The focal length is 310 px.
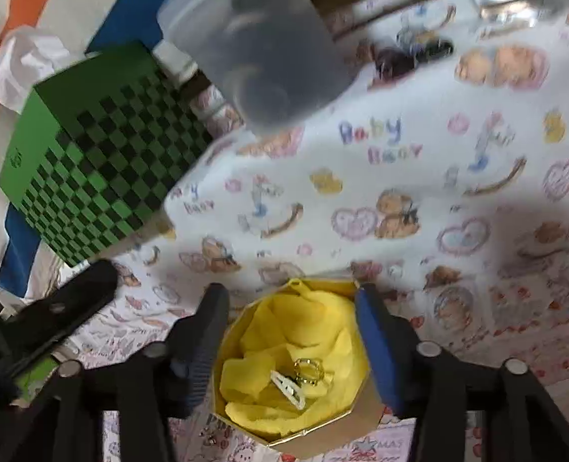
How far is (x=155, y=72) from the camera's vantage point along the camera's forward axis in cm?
24.0

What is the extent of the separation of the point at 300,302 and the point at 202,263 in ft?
0.273

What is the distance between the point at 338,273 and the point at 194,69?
0.704 ft

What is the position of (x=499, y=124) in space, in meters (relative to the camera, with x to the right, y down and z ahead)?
(0.100, -0.048, 0.112)

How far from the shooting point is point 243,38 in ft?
0.463

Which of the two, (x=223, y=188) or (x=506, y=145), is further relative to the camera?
(x=223, y=188)

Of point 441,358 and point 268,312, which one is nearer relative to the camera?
point 441,358

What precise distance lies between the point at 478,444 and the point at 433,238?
12.6cm

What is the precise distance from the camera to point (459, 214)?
15.9 centimetres

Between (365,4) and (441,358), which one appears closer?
(441,358)

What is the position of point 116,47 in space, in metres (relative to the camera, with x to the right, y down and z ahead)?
(-0.148, -0.156, 0.206)

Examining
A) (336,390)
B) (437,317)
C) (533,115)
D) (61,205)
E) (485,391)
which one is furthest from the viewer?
(61,205)

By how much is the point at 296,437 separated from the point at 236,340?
102 millimetres

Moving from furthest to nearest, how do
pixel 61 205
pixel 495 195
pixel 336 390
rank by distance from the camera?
1. pixel 61 205
2. pixel 336 390
3. pixel 495 195

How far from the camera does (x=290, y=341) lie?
8.41 inches

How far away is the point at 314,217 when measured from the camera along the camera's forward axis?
0.189m

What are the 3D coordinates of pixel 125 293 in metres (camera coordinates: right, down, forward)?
(-0.181, 0.074, 0.318)

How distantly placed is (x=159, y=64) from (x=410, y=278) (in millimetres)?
283

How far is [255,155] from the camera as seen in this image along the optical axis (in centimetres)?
17.0

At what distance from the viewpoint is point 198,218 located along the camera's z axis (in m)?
0.211

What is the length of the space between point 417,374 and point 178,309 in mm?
280

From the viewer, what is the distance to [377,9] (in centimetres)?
18.3

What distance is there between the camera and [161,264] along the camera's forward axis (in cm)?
25.7
